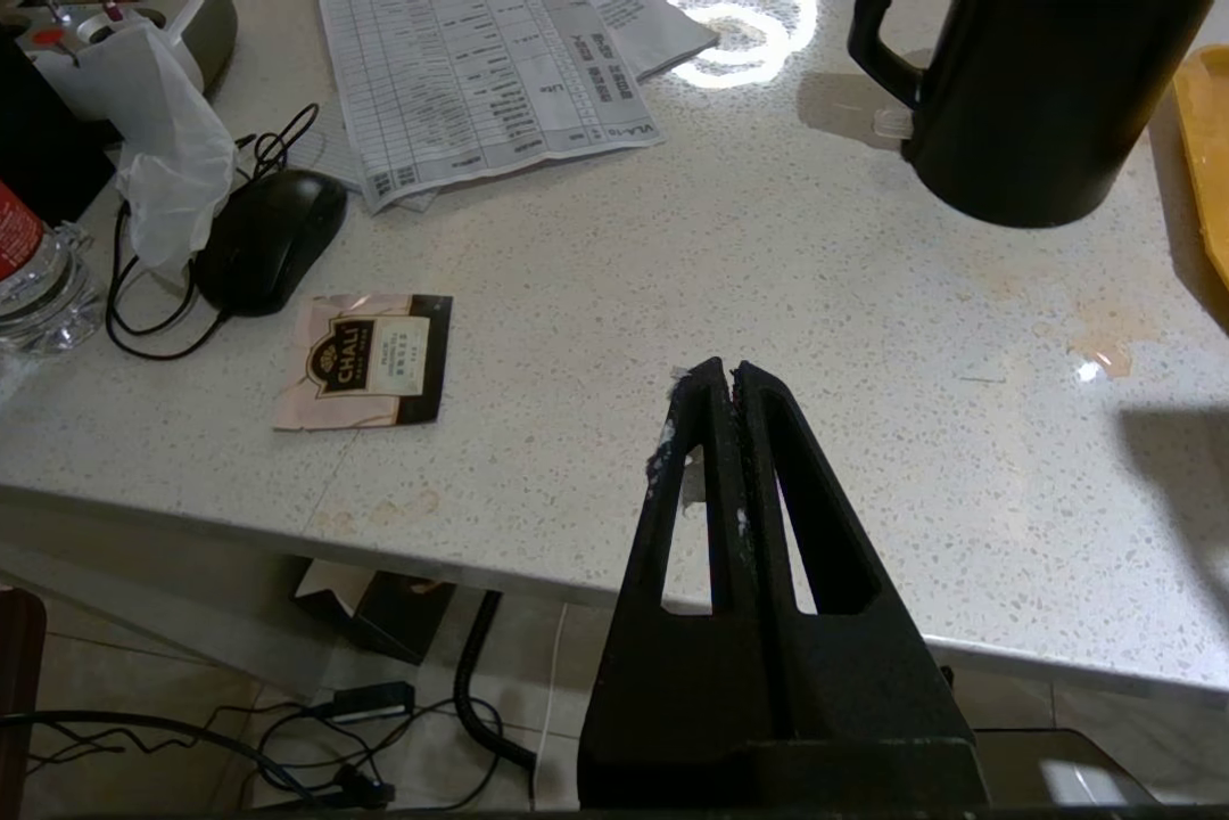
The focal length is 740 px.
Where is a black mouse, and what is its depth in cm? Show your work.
Location: (282, 214)
Endpoints: (216, 308), (314, 172)
Size in the image = sqrt((314 - 216)**2 + (308 - 172)**2) = 168 px
Physical size ~ 10.7 cm
Depth = focal length * physical size / size in the image = 740 * 10.7 / 168 = 47.1 cm
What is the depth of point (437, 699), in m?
1.18
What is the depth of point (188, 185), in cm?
42.7
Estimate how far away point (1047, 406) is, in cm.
39.7
